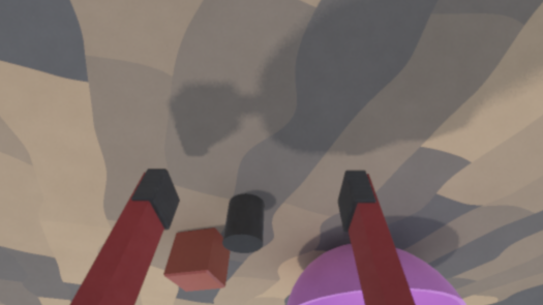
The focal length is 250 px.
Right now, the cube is 3.7 inches from the gripper tips.
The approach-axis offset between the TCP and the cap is 0.2 inches.
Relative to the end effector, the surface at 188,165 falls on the left.
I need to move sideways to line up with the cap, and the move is 0.4 inches left.
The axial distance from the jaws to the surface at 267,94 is 1.0 inches.
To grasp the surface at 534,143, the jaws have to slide right.
